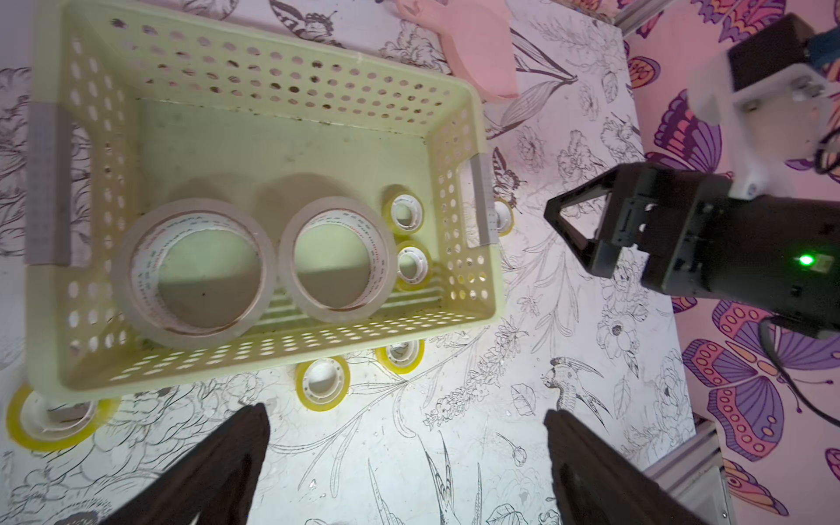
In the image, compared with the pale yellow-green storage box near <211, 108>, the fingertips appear lower.
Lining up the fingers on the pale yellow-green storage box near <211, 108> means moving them 0.172 m left and 0.081 m up.
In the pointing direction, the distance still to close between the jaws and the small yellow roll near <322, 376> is 0.131 m.
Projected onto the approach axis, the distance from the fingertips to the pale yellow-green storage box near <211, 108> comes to 0.224 m.
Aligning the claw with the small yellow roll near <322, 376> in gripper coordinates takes 0.077 m left and 0.123 m down.
